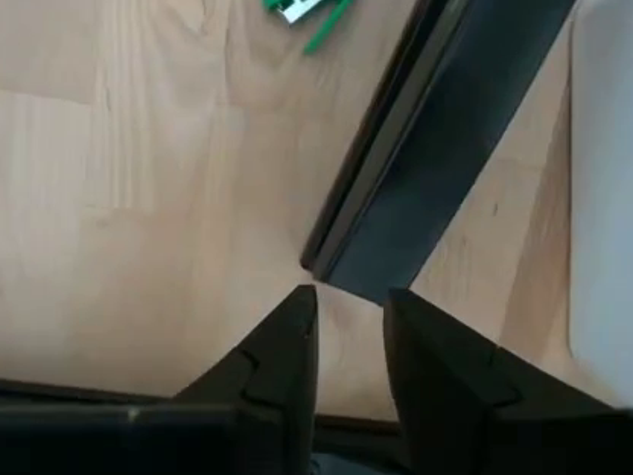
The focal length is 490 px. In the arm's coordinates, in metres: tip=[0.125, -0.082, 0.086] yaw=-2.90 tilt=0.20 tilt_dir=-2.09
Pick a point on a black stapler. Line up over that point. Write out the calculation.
Black stapler: at (451, 104)
Spot straight below the gripper: (295, 214)
Error right in the image ~ 0.043 m
Error up in the image ~ 0.043 m
Image right, in the arm's axes = (cos(yaw), sin(yaw)) = (cos(-2.90), sin(-2.90)) = (-0.971, -0.239)
Image up, in the arm's axes = (-sin(yaw), cos(yaw)) = (0.239, -0.971)
Move = error right * image right + error up * image up = 0.043 * (-0.971, -0.239) + 0.043 * (0.239, -0.971) = (-0.031, -0.052) m
Target = tip + move = (0.125, -0.082) + (-0.031, -0.052) = (0.094, -0.134) m
Distance to move = sqrt((-0.031)**2 + (-0.052)**2) = 0.061 m
Lined up already (within 0.02 m)? 0.061 >= 0.02, so no
